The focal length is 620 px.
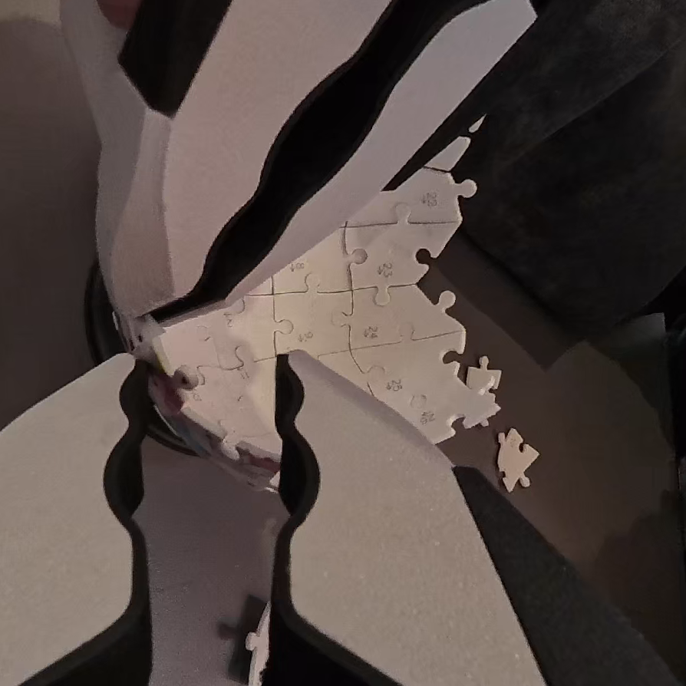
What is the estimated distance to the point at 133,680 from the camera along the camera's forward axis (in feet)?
0.217

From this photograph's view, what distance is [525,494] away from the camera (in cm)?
36.3

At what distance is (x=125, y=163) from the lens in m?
0.098

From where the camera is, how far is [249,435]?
0.458 ft

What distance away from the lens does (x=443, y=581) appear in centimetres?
7.7

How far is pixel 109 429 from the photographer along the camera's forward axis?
9.5 centimetres
